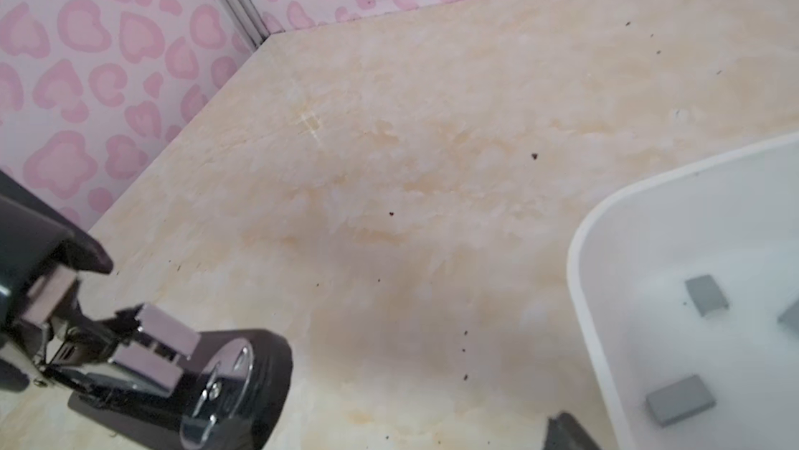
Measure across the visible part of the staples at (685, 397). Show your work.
Real size ≈ 2.8 cm
Edges: (650, 414), (707, 388)
Apparent size = sqrt((707 - 650)^2 + (414 - 388)^2) = 63 px
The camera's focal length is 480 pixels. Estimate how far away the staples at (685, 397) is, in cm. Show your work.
Distance = focal length * real size / apparent size = 480 * 2.8 / 63 = 21.3 cm
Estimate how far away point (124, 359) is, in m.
0.107
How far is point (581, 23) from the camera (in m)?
0.476
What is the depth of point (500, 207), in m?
0.361
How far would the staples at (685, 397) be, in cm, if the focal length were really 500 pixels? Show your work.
Distance = focal length * real size / apparent size = 500 * 2.8 / 63 = 22.2 cm
